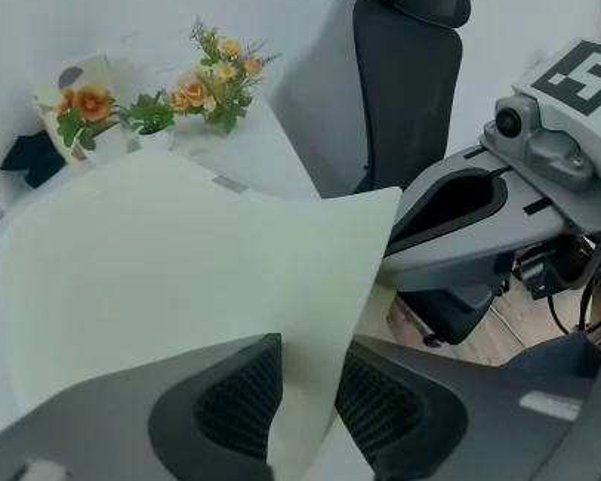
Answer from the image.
The estimated depth of the surface at (x=440, y=129) from the camera is 61.7cm.
Measured from the camera, the surface at (x=290, y=173) is 30.0cm away.
Of the surface at (x=345, y=98) and the surface at (x=199, y=98), the lower depth value goes to the surface at (x=199, y=98).
The surface at (x=199, y=98) lies at a distance from the surface at (x=231, y=122) of about 7.5cm.
From where the picture was taken, the surface at (x=228, y=154) is about 33.4cm away.
